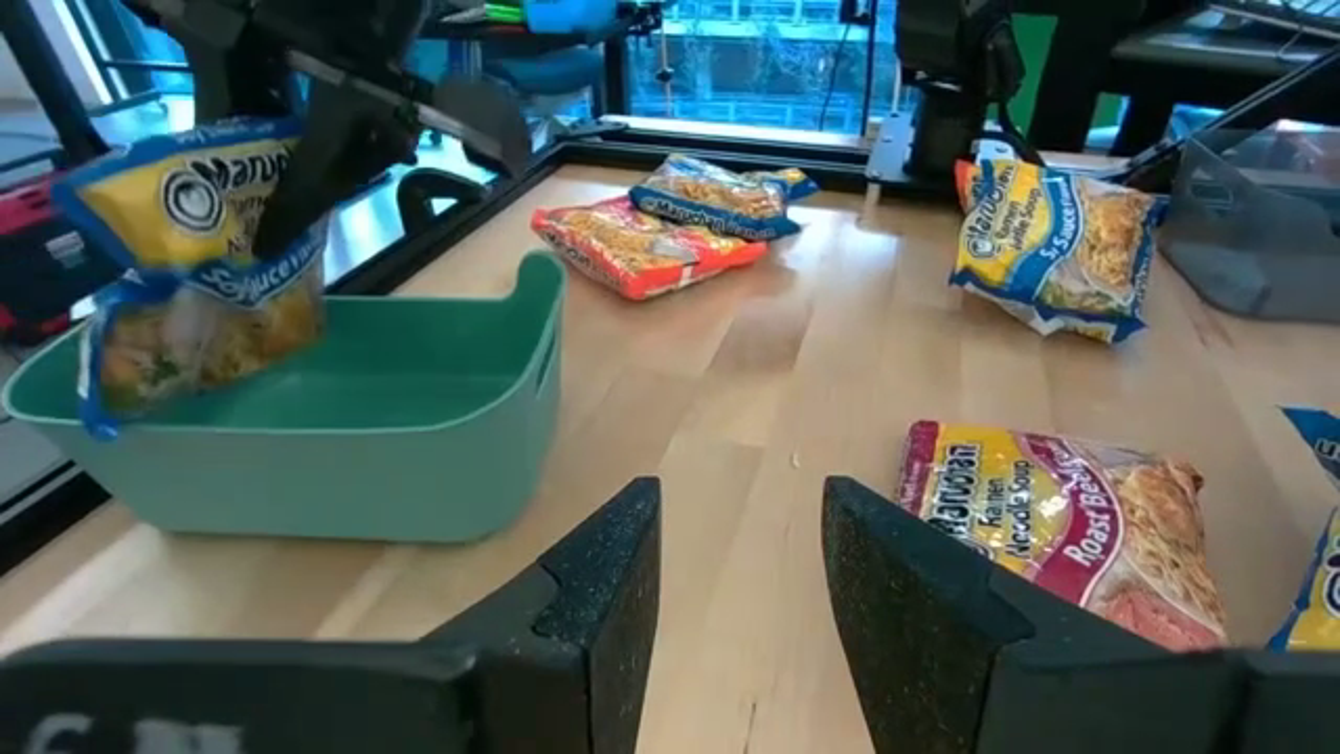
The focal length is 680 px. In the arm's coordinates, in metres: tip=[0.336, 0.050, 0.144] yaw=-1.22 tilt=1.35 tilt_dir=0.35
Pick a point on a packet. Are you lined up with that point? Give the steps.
Packet: pixel (1073, 509)
Where the gripper would land if lowered straight down: below the image
Offset right in the image: about 0.143 m
Offset up in the image: about 0.109 m
Image right, in the arm's axes = (cos(yaw), sin(yaw)) = (cos(-1.22), sin(-1.22)) = (0.344, -0.939)
Image up, in the arm's axes = (-sin(yaw), cos(yaw)) = (0.939, 0.344)
Move = offset right * image right + offset up * image up = 0.143 * (0.344, -0.939) + 0.109 * (0.939, 0.344) = (0.152, -0.097) m
New position = tip + move = (0.336, 0.050) + (0.152, -0.097) = (0.488, -0.047) m
Length of the move = sqrt(0.152^2 + (-0.097)^2) = 0.180 m
Lined up (within 0.02 m)? 0.180 >= 0.02, so no
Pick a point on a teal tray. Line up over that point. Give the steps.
Teal tray: pixel (380, 440)
Where the gripper would land if lowered straight down: below the image
Offset right in the image: about -0.116 m
Offset up in the image: about 0.112 m
Image right, in the arm's axes = (cos(yaw), sin(yaw)) = (cos(-1.22), sin(-1.22)) = (0.344, -0.939)
Image up, in the arm's axes = (-sin(yaw), cos(yaw)) = (0.939, 0.344)
Move = offset right * image right + offset up * image up = -0.116 * (0.344, -0.939) + 0.112 * (0.939, 0.344) = (0.065, 0.147) m
New position = tip + move = (0.336, 0.050) + (0.065, 0.147) = (0.401, 0.197) m
Length of the move = sqrt(0.065^2 + 0.147^2) = 0.161 m
Lined up to begin with (within 0.02 m)? 0.161 >= 0.02, so no
